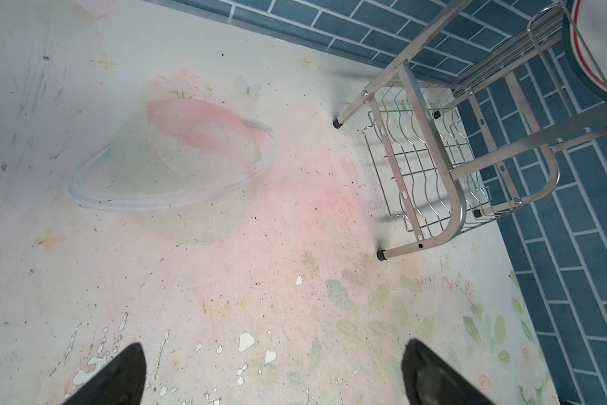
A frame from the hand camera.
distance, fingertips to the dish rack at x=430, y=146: 0.309 m
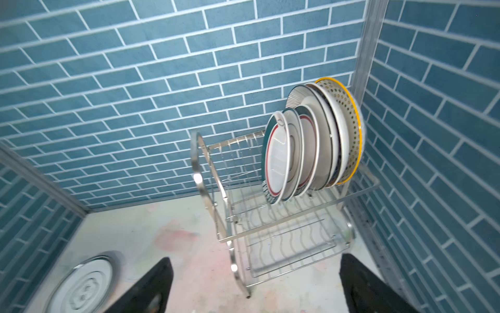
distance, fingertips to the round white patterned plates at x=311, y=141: 0.258 m
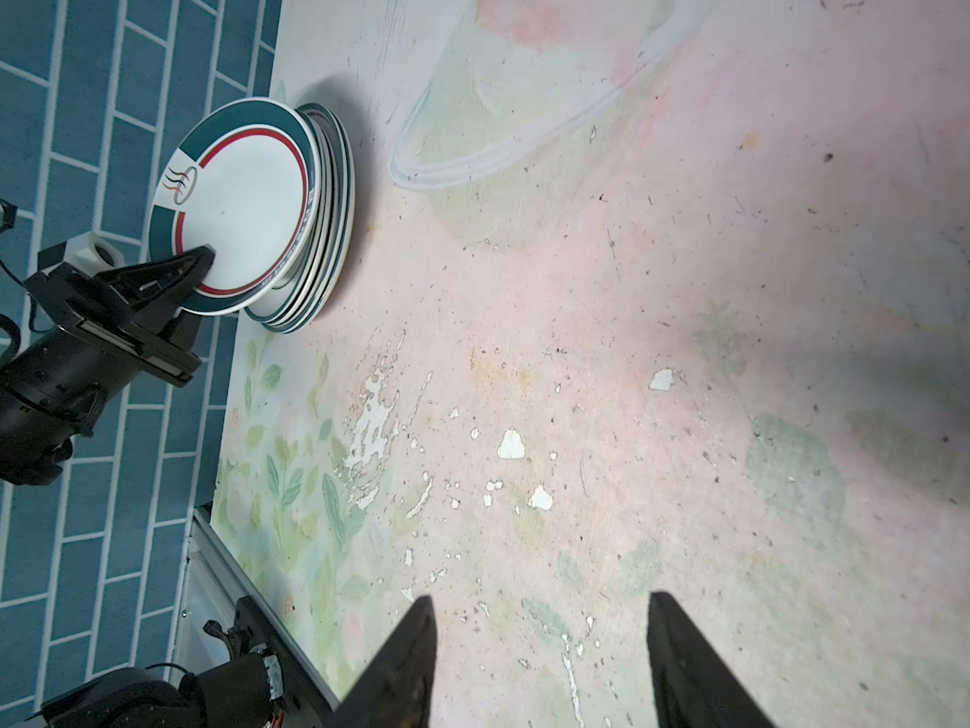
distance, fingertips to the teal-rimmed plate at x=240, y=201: 0.434 m
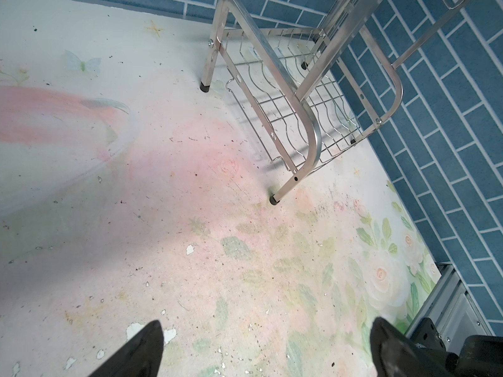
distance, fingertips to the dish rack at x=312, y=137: 0.203 m
